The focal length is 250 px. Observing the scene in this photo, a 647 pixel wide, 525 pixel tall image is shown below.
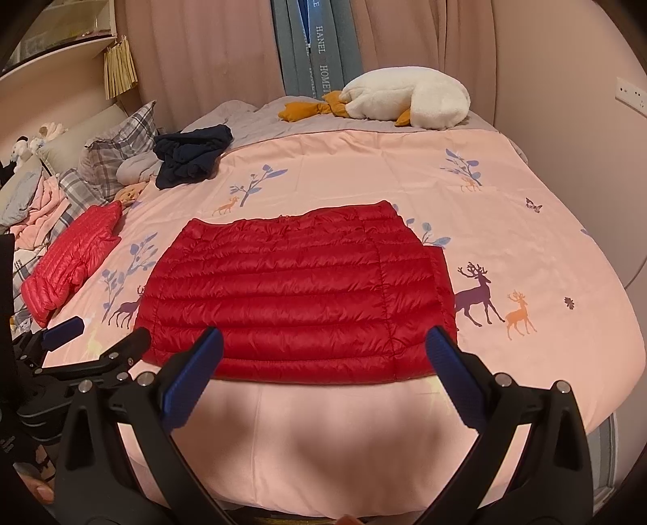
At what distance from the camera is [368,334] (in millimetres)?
242

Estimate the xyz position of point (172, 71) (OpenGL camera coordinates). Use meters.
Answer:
(-0.986, 1.212, -1.037)

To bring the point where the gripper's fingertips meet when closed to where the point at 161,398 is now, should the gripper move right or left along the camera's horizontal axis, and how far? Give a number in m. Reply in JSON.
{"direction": "left", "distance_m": 0.055}

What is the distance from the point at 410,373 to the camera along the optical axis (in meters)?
0.232

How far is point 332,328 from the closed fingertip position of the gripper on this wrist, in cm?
12.3

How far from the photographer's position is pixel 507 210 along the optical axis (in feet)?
1.440

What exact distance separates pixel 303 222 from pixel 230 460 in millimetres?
341

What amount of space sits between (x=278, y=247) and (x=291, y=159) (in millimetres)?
525

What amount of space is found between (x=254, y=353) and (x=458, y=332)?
0.249 m

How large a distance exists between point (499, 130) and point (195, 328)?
1781 mm

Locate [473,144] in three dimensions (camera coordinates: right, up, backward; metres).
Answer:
(0.495, 0.377, -0.656)

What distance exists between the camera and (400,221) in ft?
1.215

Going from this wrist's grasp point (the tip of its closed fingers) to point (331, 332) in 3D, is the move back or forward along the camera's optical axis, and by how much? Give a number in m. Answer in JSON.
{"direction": "forward", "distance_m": 0.114}

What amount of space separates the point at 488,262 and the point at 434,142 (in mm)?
512

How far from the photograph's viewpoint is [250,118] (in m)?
1.097

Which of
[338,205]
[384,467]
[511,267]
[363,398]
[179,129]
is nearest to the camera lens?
[384,467]

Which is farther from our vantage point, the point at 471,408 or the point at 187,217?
the point at 187,217

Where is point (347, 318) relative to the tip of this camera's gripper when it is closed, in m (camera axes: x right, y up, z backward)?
(0.023, -0.027, -0.123)

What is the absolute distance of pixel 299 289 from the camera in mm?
274

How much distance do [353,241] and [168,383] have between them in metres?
0.278

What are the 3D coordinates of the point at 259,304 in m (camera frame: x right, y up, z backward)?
(-0.070, -0.051, -0.264)

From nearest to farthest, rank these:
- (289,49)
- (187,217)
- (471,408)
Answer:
(471,408) < (187,217) < (289,49)

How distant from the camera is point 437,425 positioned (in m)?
0.201

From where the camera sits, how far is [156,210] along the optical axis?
2.159ft

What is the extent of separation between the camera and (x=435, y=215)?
460 millimetres

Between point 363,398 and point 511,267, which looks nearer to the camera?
point 363,398

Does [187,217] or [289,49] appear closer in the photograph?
[187,217]
